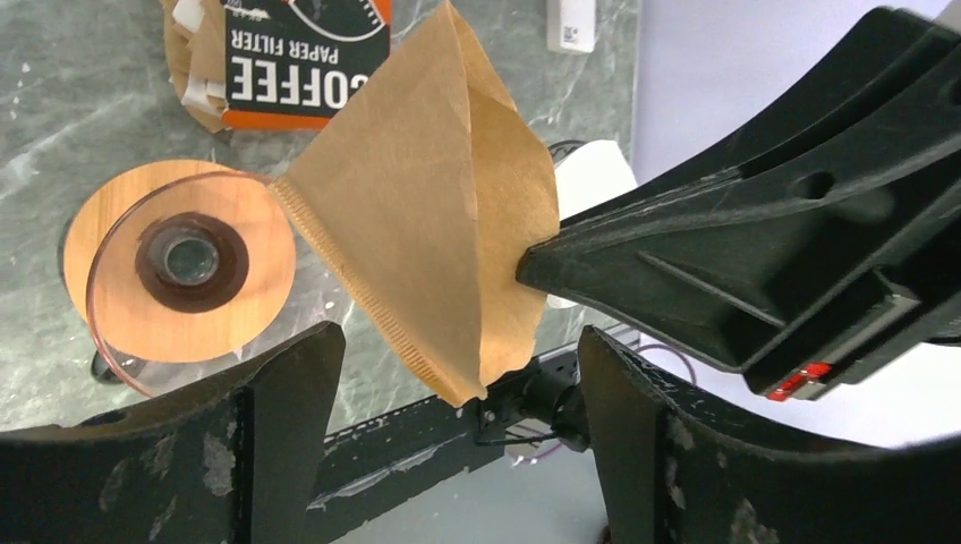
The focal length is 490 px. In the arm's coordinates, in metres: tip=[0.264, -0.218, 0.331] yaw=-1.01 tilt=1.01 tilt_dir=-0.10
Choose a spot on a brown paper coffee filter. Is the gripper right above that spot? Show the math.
Brown paper coffee filter: at (422, 212)
Where the gripper would land: (459, 332)
Error right in the image ≈ -0.015 m
Error up in the image ≈ 0.036 m
Image right, in the arm's axes = (cos(yaw), sin(yaw)) = (cos(-1.01), sin(-1.01)) = (0.532, -0.847)
Image up, in the arm's axes = (-sin(yaw), cos(yaw)) = (0.847, 0.532)
Move = error right * image right + error up * image up = -0.015 * (0.532, -0.847) + 0.036 * (0.847, 0.532) = (0.023, 0.032) m
Goal = tip + move = (0.264, -0.218) + (0.023, 0.032) = (0.287, -0.186) m
Distance to move = sqrt(0.023^2 + 0.032^2) = 0.039 m
Lined up (within 0.02 m)? 0.039 >= 0.02, so no
